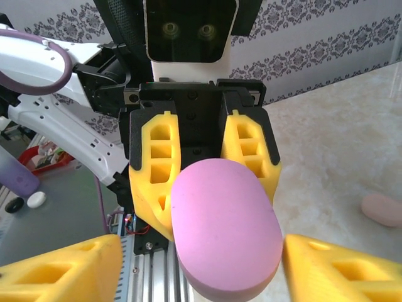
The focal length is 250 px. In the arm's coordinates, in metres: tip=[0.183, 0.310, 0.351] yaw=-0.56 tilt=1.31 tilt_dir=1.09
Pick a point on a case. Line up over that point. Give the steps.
Case: pixel (226, 232)
Spot straight below the gripper: (202, 247)
Error right in the picture ≈ 0.011 m
Error up in the picture ≈ -0.001 m
Picture right, in the arm's axes = (cos(yaw), sin(yaw)) = (cos(-0.56), sin(-0.56)) = (0.847, -0.531)
Picture up, in the arm's axes = (-sin(yaw), cos(yaw)) = (0.531, 0.847)
Move = error right · picture right + error up · picture up = 0.011 · (0.847, -0.531) + (-0.001) · (0.531, 0.847) = (0.009, -0.007) m
Goal = tip + move = (0.183, 0.310) + (0.009, -0.007) = (0.192, 0.303) m
Length of the move = √(0.009² + (-0.007)²) = 0.011 m
Already lined up (within 0.02 m)? 0.011 < 0.02, so yes
